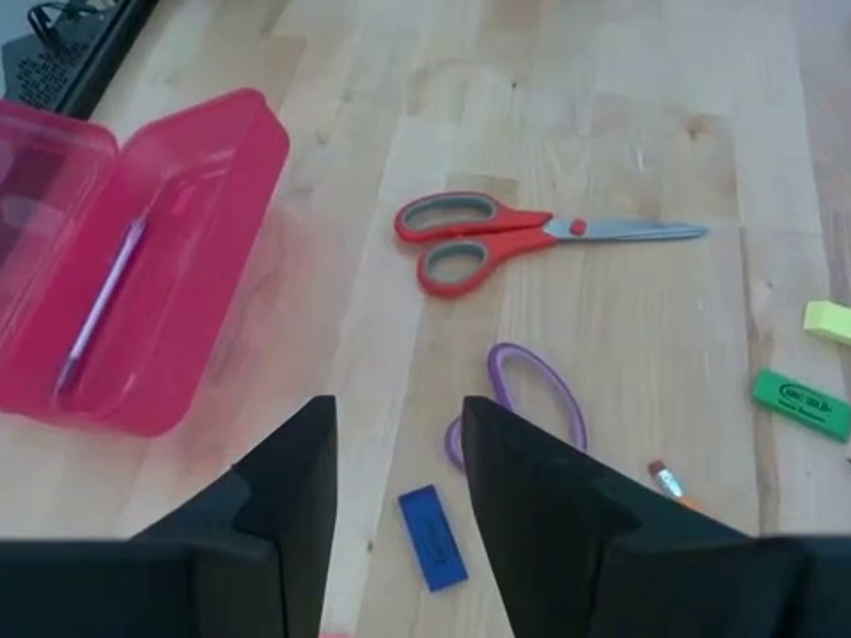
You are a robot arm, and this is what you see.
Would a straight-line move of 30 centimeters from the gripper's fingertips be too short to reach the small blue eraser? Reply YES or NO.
NO

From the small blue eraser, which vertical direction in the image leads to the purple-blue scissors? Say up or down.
Up

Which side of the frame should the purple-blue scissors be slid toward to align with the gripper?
Left

